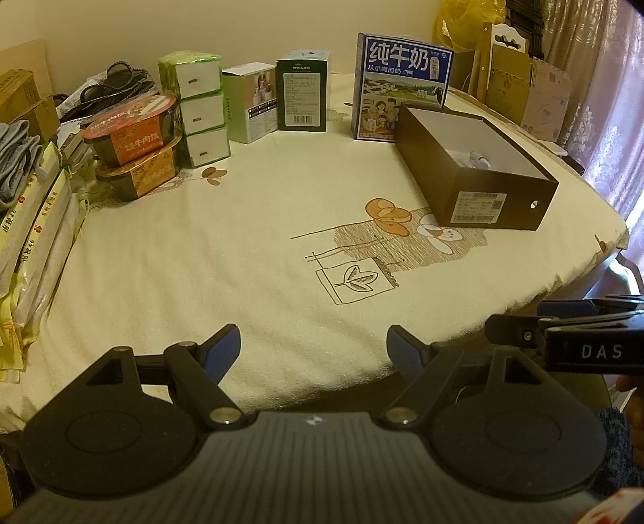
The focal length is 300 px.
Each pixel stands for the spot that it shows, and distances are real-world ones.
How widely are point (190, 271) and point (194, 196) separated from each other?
20.0 centimetres

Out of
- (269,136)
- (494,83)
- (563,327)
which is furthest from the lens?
(494,83)

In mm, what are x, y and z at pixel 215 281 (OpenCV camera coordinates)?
(-135, 36, 400)

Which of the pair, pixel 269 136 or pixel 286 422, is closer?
pixel 286 422

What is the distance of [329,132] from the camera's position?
30.25 inches

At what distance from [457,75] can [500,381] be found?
1872 mm

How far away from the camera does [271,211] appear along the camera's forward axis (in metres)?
0.510

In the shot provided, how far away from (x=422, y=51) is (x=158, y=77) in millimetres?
1109

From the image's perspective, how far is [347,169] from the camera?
0.622 m

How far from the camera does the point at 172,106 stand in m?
0.492

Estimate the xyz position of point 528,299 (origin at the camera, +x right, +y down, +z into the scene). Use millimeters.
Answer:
(339, 69, 381)

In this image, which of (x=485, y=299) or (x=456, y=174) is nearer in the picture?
(x=485, y=299)

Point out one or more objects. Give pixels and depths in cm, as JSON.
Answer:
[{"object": "blue milk carton", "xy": [403, 87], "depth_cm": 62.6}, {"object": "cream cloth", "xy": [201, 262], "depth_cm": 42.5}, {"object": "light green box", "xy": [250, 107], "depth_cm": 65.3}, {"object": "open dark brown box", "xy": [489, 190], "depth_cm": 43.0}, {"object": "dark green box", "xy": [302, 97], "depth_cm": 70.3}]

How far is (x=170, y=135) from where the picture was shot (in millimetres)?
546

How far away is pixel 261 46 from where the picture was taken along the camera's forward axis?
111.6 centimetres

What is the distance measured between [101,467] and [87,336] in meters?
0.402

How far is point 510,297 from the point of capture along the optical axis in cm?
38.0

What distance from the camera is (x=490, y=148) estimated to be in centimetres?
63.9
